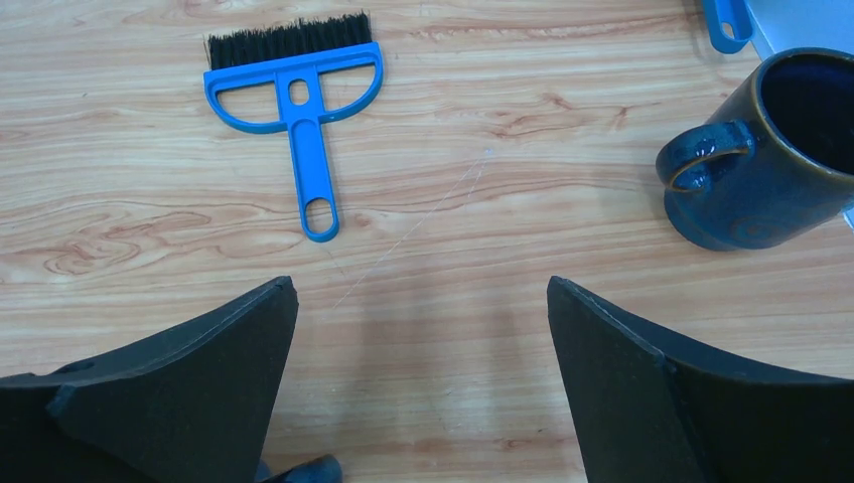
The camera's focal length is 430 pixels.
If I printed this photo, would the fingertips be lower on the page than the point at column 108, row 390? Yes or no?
No.

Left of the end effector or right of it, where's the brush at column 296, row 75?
Left.

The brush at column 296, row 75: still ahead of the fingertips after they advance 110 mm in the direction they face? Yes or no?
Yes.

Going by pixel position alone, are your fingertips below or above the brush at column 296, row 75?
Below.

